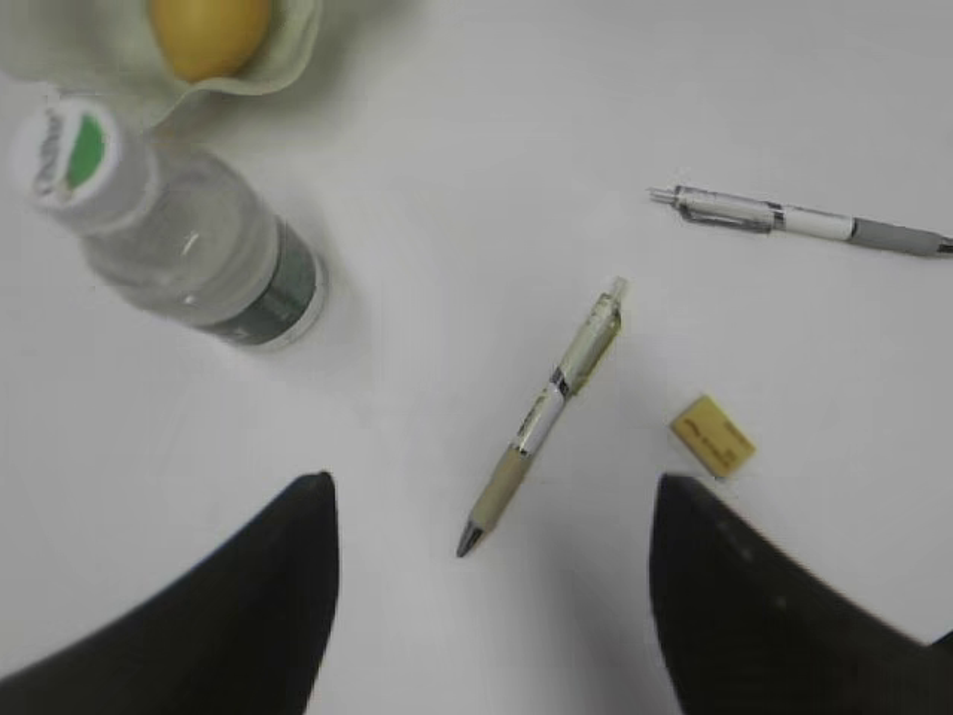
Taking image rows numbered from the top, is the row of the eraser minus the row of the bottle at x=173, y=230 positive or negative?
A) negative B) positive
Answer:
B
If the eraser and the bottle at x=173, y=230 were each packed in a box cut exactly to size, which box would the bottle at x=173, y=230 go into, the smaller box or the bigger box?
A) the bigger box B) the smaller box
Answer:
A
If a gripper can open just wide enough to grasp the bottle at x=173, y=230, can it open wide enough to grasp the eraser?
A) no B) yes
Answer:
B
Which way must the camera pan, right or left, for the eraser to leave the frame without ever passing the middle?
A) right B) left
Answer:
B
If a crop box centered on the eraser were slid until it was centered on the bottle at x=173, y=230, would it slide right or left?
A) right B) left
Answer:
B
